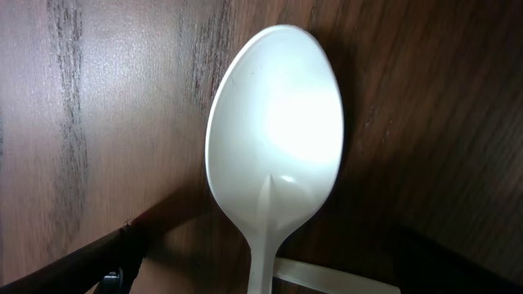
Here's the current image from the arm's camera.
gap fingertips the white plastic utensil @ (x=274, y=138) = 4.0cm
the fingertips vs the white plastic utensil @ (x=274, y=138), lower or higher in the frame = lower
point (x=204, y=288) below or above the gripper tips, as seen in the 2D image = below
